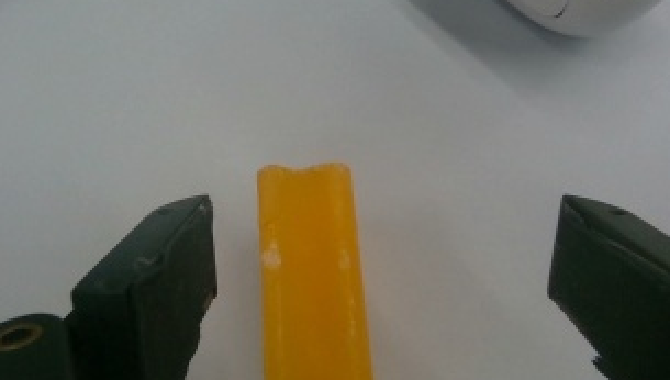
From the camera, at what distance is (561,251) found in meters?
0.093

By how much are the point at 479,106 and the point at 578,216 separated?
143 mm

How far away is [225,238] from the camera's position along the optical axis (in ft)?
0.668

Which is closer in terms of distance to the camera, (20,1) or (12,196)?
(12,196)

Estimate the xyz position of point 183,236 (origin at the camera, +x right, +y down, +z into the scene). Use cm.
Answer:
(-2.7, 0.8, 8.5)

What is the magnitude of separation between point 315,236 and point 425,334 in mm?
81

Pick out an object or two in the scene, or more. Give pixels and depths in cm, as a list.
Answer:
- orange block (317,306): 12.9 cm

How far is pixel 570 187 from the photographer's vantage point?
21.0cm

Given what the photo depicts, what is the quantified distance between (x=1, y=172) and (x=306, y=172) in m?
0.155

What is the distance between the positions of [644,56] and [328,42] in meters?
0.157

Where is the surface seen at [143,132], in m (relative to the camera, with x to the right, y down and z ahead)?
(-0.088, -0.026, 0.220)

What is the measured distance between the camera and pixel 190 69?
232mm

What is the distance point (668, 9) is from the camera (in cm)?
24.4

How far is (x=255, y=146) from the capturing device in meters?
0.218

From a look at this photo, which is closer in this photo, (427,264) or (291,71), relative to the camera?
(427,264)

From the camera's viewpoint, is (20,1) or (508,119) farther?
(20,1)

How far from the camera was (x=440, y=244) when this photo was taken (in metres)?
0.201

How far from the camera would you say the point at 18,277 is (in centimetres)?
19.6
